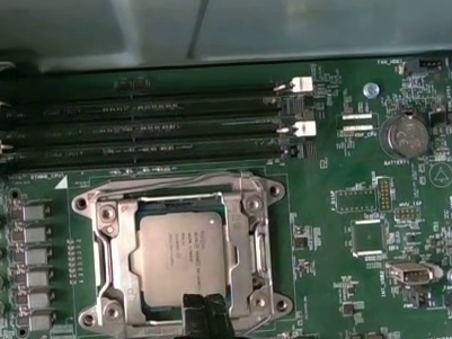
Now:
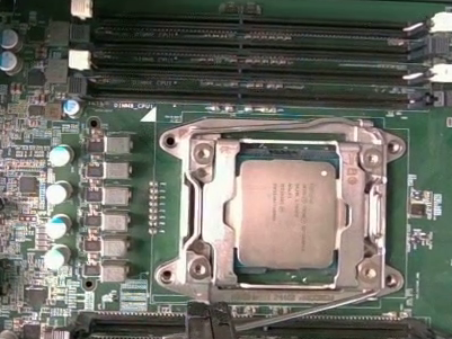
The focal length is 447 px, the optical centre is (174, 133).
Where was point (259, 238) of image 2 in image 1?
[161, 281]
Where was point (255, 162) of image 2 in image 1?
[152, 217]
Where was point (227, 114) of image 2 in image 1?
[128, 176]
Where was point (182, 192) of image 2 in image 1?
[94, 247]
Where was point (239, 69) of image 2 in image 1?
[133, 138]
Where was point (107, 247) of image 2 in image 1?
[33, 300]
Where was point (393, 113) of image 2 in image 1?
[272, 161]
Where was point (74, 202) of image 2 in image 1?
[4, 263]
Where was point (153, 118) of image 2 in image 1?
[65, 185]
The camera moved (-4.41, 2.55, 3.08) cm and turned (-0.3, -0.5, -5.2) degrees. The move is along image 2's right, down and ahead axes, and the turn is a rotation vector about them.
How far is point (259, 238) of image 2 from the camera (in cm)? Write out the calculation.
In image 1: (161, 281)
Lens distortion: small
Corrected for the turn = (161, 281) rotated by (0.3, 0.5, 5.2) degrees = (152, 277)
Shift in x = 152 − 259 = -107 px
Pixels from centre = 152 − 174 = -22 px
Depth = (focal length × move right − pixels from centre × move ahead) / shift = (447 × (-4.41) − (-22) × 3.08) / (-107) = (-1971.27 − (-67.76)) / (-107) = -1903.51 / (-107) = 17.8 cm
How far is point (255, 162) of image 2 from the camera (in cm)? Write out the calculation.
In image 1: (152, 217)
Lens distortion: small
Corrected for the turn = (152, 217) rotated by (0.3, 0.5, 5.2) degrees = (149, 212)
Shift in x = 149 − 255 = -106 px
Pixels from centre = 149 − 174 = -25 px
Depth = (focal length × move right − pixels from centre × move ahead) / shift = (447 × (-4.41) − (-25) × 3.08) / (-106) = (-1971.27 − (-77)) / (-106) = -1894.27 / (-106) = 17.9 cm
